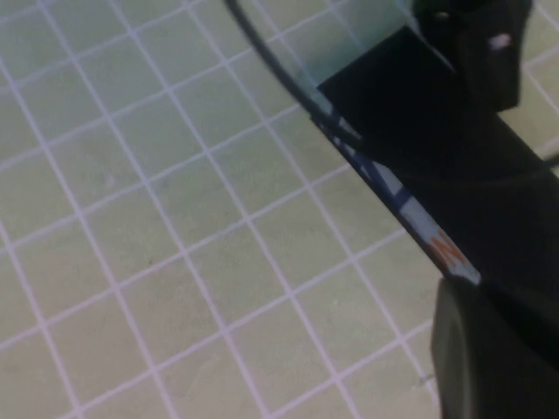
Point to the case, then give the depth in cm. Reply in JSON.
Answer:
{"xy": [393, 105], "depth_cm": 31.6}

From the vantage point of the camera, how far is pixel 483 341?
87mm

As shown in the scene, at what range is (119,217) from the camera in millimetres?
298

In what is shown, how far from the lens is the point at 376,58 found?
12.91 inches

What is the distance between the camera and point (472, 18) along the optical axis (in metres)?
0.24

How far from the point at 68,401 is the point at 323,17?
0.908ft

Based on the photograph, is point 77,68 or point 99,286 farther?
point 77,68

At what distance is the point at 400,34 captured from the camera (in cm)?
33.3

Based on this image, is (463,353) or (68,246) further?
(68,246)

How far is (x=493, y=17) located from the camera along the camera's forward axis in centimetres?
24.8

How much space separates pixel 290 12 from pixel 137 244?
0.19 metres

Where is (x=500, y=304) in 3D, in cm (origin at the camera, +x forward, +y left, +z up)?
(10.0, -4.2, -1.6)

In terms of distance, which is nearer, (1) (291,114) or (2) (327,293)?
(2) (327,293)

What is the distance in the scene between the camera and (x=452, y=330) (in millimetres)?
105

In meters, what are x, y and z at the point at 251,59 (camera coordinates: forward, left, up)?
(0.342, 0.016, 0.104)

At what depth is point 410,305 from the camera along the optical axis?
0.950ft

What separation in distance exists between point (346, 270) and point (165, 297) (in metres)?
0.10

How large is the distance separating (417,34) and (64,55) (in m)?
0.22
